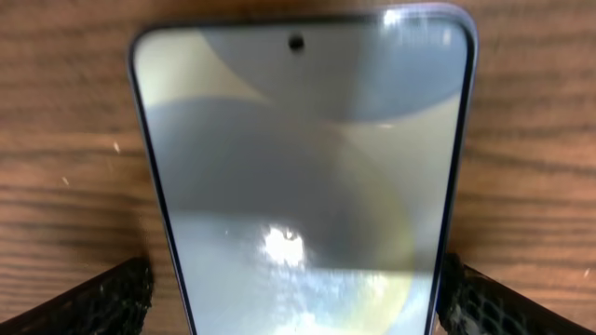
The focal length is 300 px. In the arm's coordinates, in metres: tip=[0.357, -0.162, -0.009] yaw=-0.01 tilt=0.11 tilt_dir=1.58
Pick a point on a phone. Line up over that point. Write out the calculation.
Phone: pixel (303, 110)
Going straight down, the gripper lands at: (295, 275)
Gap right in the image ≈ 0.001 m
Gap up in the image ≈ 0.053 m
Image right, in the arm's axes = (cos(yaw), sin(yaw)) = (cos(-0.01), sin(-0.01)) = (1.000, -0.010)
Image up, in the arm's axes = (-sin(yaw), cos(yaw)) = (0.010, 1.000)
Move = gap right × image right + gap up × image up = 0.001 × (1.000, -0.010) + 0.053 × (0.010, 1.000) = (0.002, 0.053) m
Target = tip + move = (0.357, -0.162) + (0.002, 0.053) = (0.359, -0.109) m
Distance to move = √(0.002² + 0.053²) = 0.053 m
Lined up before the move (within 0.02 m)? 0.053 ≥ 0.02, so no
